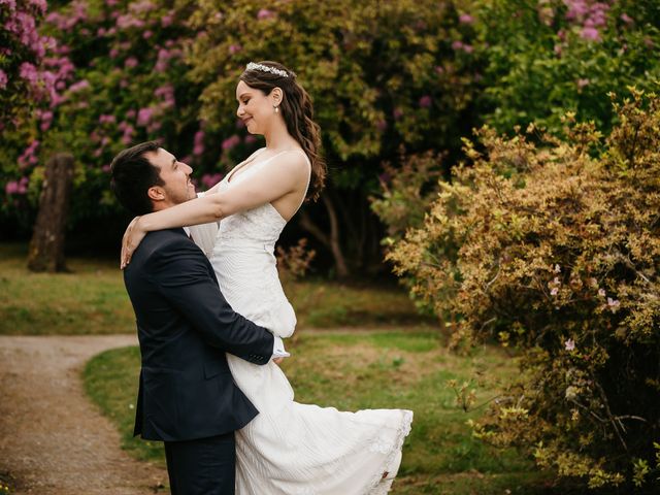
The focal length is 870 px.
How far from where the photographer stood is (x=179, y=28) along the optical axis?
16.1 metres

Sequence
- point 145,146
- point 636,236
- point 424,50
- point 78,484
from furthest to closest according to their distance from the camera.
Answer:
point 424,50 → point 78,484 → point 636,236 → point 145,146

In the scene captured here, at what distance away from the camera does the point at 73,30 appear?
58.9ft

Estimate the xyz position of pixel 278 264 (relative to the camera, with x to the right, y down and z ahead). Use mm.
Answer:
(-607, 202, 10398)

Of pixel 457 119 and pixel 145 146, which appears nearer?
pixel 145 146

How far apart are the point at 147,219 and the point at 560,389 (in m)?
2.75

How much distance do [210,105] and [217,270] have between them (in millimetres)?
10082

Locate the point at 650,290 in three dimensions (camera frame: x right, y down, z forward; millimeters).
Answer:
(1630, 218, 4453)

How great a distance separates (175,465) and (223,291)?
2.41ft

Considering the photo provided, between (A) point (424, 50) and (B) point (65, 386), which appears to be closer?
(B) point (65, 386)

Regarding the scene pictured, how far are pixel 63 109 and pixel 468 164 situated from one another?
8.45m

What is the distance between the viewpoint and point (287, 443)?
11.8 feet

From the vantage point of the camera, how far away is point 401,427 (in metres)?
3.76

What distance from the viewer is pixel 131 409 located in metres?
7.83

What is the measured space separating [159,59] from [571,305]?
12.3 meters

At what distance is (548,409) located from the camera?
17.7 feet

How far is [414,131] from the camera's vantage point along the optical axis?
45.5 feet

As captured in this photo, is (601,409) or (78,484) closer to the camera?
(601,409)

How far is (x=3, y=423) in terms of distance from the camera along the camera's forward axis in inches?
288

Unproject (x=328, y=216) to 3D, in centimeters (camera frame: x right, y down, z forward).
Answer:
(-3, -66, 1836)

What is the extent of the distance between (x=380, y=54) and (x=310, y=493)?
11.1 m

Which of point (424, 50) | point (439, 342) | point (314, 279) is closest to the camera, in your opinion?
point (439, 342)

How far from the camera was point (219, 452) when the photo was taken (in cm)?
349
